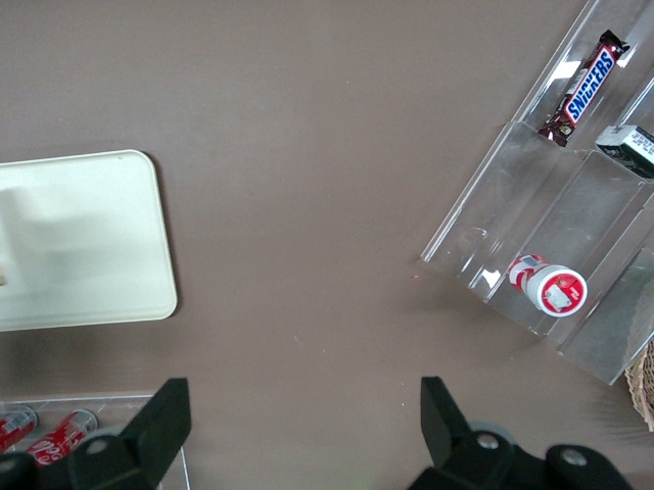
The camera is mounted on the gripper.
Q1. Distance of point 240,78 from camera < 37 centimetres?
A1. No.

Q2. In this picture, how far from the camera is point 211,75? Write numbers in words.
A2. Fifty-seven centimetres.

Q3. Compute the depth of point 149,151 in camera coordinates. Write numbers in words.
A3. Fifty-nine centimetres.

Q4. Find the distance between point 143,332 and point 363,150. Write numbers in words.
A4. Forty-five centimetres.

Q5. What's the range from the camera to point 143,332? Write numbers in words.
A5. Sixty-five centimetres.

